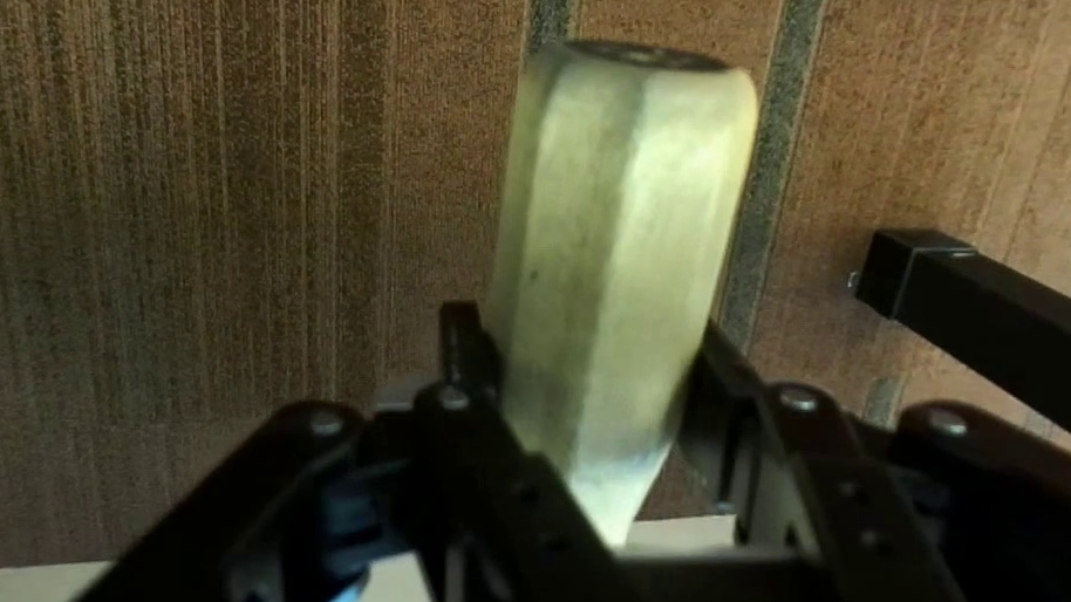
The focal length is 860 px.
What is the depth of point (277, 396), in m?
1.097
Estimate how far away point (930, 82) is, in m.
1.110
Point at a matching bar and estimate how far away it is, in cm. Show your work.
Location: (1015, 330)
Endpoints: (997, 385), (1056, 291)
Span in the image = √((1056 - 997)² + (385 - 291)²) = 111 px
Real span ≈ 13.4 cm
Depth = focal length · real span / span in the image = 860 · 13.4 / 111 = 103.8 cm
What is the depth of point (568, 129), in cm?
12.0
